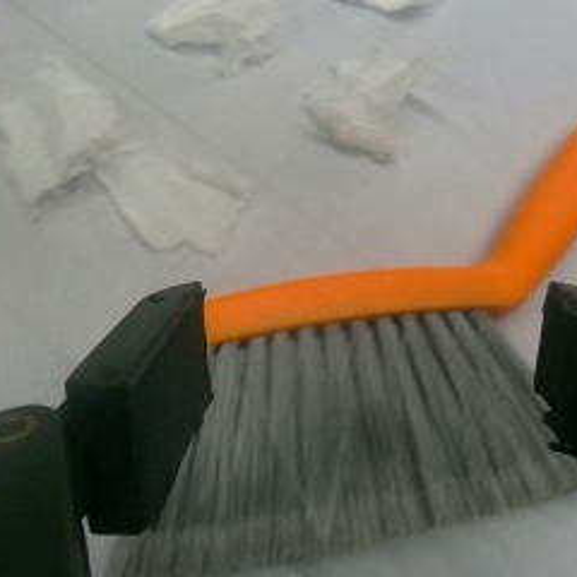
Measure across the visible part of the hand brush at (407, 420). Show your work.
Physical size ≈ 8.1 cm
Edges: (338, 277), (456, 521)
Size in the image = √((456 - 338)² + (521 - 277)²) = 271 px
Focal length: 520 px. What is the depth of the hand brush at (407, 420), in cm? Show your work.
Distance = focal length × physical size / size in the image = 520 × 8.1 / 271 = 15.5 cm
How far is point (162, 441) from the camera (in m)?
0.08
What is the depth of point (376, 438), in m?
0.16
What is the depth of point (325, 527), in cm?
14.7
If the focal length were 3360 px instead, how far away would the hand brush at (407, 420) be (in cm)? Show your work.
Distance = focal length × physical size / size in the image = 3360 × 8.1 / 271 = 100.4 cm
